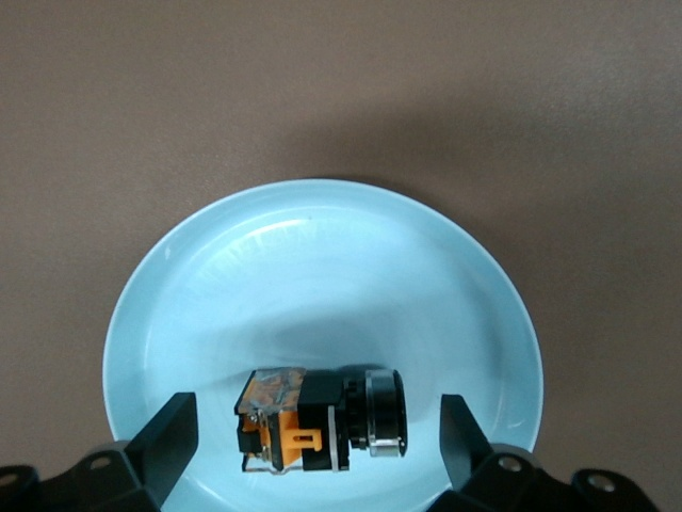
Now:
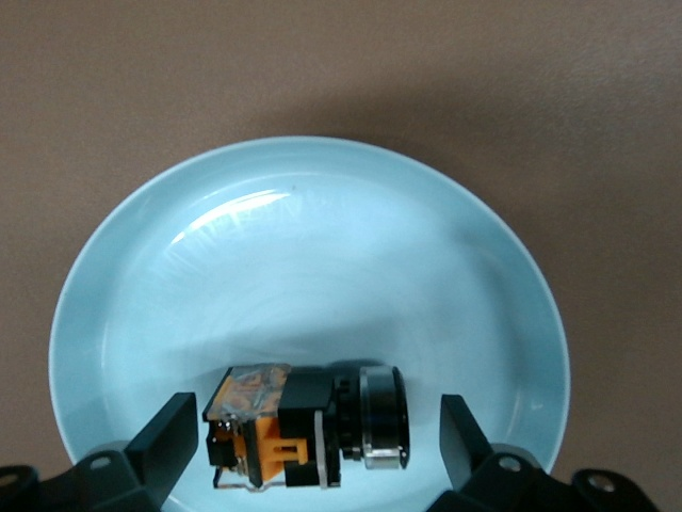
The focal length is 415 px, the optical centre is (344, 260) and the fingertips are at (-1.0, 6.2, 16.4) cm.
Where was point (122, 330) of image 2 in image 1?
[162, 339]
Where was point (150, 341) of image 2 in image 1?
[186, 348]
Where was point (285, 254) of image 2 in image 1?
[301, 273]
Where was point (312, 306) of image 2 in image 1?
[324, 318]
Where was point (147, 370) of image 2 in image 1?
[182, 372]
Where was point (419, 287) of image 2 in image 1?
[415, 301]
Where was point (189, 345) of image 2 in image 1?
[219, 350]
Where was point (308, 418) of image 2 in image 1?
[322, 412]
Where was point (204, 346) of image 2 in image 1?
[231, 351]
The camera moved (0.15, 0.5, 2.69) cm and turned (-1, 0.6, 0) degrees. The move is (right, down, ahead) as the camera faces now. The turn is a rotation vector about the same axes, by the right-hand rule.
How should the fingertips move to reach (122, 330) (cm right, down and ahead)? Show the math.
Match in image 1: (162, 339)
Lens distortion: small
Without the rotation = (162, 339) rotated by (1, -0.6, 0) degrees = (157, 332)
Parallax in x = 157 − 122 = 35 px
Pixels from centre = 157 − 344 = -187 px
Depth = (focal length × move right − pixels from centre × move ahead) ÷ parallax = (415 × 0.15 − (-187) × 2.69) ÷ 35 = (62.25 − (-503.03)) ÷ 35 = 565.28 ÷ 35 = 16.2 cm
Right of the camera = (x − centre x) × depth ÷ focal length = (122 − 344) × 16.2 ÷ 415 = -8.7 cm
Down from the camera = (y − centre y) × depth ÷ focal length = (330 − 260) × 16.2 ÷ 415 = 2.7 cm
From the fingertips = (right, down, depth) − fingertips = (-8.7, 2.7, 16.2) − (-1.0, 6.2, 16.4) = (-7.7, -3.5, -0.2) cm
Between the fingers? no
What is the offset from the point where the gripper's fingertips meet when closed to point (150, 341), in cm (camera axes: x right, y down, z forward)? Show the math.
Match in image 1: (186, 348)
Lens distortion: small
Without the rotation = (186, 348) rotated by (1, -0.6, 0) degrees = (182, 341)
Parallax in x = 182 − 150 = 32 px
Pixels from centre = 182 − 344 = -162 px
Depth = (focal length × move right − pixels from centre × move ahead) ÷ parallax = (415 × 0.15 − (-162) × 2.69) ÷ 32 = (62.25 − (-435.78)) ÷ 32 = 498.03 ÷ 32 = 15.6 cm
Right of the camera = (x − centre x) × depth ÷ focal length = (150 − 344) × 15.6 ÷ 415 = -7.3 cm
Down from the camera = (y − centre y) × depth ÷ focal length = (341 − 260) × 15.6 ÷ 415 = 3.0 cm
From the fingertips = (right, down, depth) − fingertips = (-7.3, 3.0, 15.6) − (-1.0, 6.2, 16.4) = (-6.3, -3.2, -0.8) cm
Between the fingers? no
